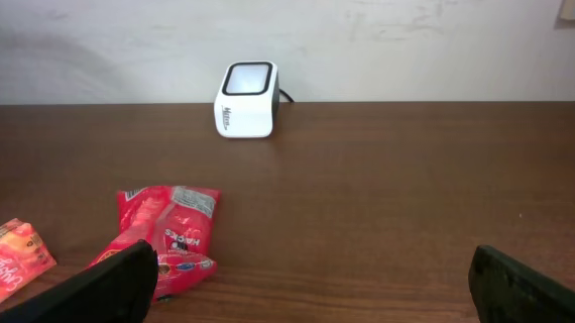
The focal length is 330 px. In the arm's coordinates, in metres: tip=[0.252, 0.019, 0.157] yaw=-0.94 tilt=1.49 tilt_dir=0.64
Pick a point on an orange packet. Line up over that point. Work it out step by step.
Orange packet: at (22, 258)
Going straight down, the gripper lands: below the picture
Offset right in the picture ~ -0.261 m
Offset up in the picture ~ 0.129 m
Picture right, in the arm's axes = (cos(yaw), sin(yaw)) = (cos(-0.94), sin(-0.94)) = (0.590, -0.808)
Picture up, in the arm's axes = (-sin(yaw), cos(yaw)) = (0.808, 0.590)
Move = offset right * picture right + offset up * picture up = -0.261 * (0.590, -0.808) + 0.129 * (0.808, 0.590) = (-0.050, 0.287) m
Target = tip + move = (0.252, 0.019) + (-0.050, 0.287) = (0.202, 0.306) m
Length of the move = sqrt((-0.050)**2 + 0.287**2) = 0.291 m
Lined up to begin with (within 0.02 m)? 0.291 >= 0.02, so no
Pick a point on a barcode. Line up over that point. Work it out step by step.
Barcode: at (192, 200)
Going straight down, the gripper lands: below the picture
Offset right in the picture ~ -0.131 m
Offset up in the picture ~ 0.195 m
Picture right, in the arm's axes = (cos(yaw), sin(yaw)) = (cos(-0.94), sin(-0.94)) = (0.590, -0.808)
Picture up, in the arm's axes = (-sin(yaw), cos(yaw)) = (0.808, 0.590)
Move = offset right * picture right + offset up * picture up = -0.131 * (0.590, -0.808) + 0.195 * (0.808, 0.590) = (0.080, 0.221) m
Target = tip + move = (0.252, 0.019) + (0.080, 0.221) = (0.332, 0.240) m
Length of the move = sqrt(0.080**2 + 0.221**2) = 0.235 m
Lined up to begin with (within 0.02 m)? 0.235 >= 0.02, so no
